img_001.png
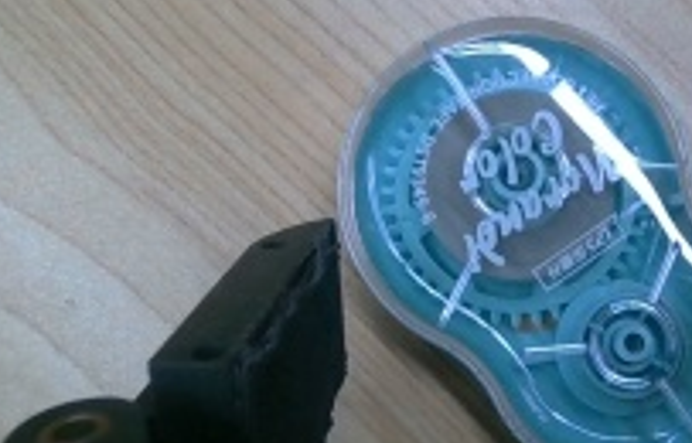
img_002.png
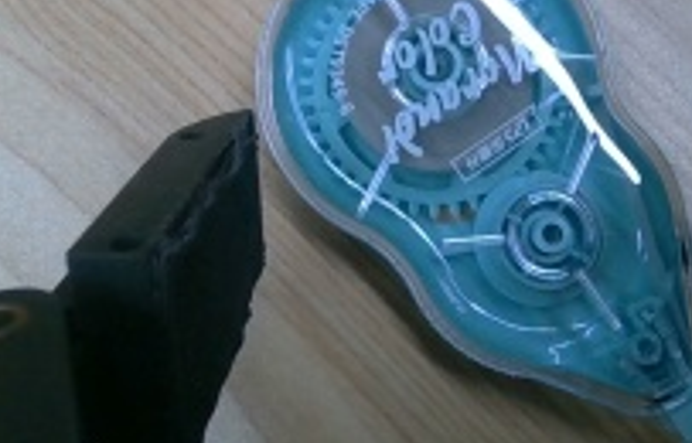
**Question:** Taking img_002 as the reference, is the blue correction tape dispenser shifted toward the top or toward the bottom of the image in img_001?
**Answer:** toward the bottom

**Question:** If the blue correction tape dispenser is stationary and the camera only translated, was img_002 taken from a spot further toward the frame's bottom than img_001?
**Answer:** yes

